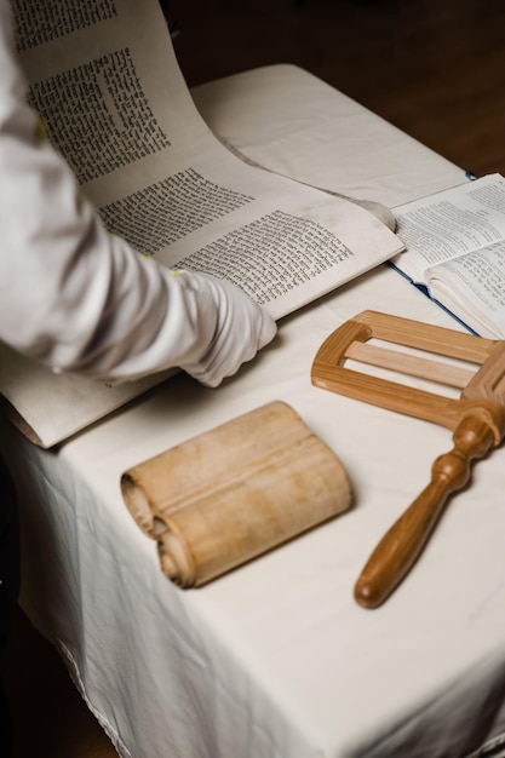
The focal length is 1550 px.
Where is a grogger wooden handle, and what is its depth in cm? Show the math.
Position in the image: (425, 511)
Opposite edges: (362, 606), (488, 414)
Apparent size = sqrt((488 - 362)^2 + (606 - 414)^2) = 230 px
Real size ≈ 18.2 cm
Distance = focal length * real size / apparent size = 1550 * 18.2 / 230 = 122.7 cm
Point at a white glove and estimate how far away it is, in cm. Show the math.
Position in the image: (225, 329)
Opposite edges: (217, 385), (225, 281)
Apparent size = sqrt((225 - 217)^2 + (385 - 281)^2) = 104 px
Real size ≈ 9.2 cm
Distance = focal length * real size / apparent size = 1550 * 9.2 / 104 = 137.1 cm
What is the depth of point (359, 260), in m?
1.538
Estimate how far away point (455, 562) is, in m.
1.238
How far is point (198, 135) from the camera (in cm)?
180.0
